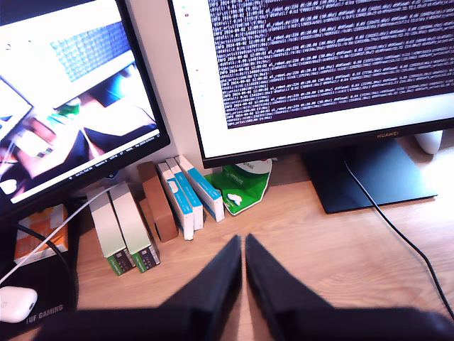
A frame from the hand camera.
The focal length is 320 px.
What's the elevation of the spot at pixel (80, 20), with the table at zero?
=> About 12.9 in
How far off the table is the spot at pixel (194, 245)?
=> About 0.0 in
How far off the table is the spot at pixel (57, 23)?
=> About 13.1 in
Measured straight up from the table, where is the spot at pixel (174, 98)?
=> About 6.6 in
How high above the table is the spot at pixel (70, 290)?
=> About 0.7 in
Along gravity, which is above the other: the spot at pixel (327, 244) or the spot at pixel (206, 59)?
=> The spot at pixel (206, 59)
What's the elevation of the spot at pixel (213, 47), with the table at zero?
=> About 10.9 in
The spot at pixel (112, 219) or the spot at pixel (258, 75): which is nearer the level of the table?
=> The spot at pixel (112, 219)
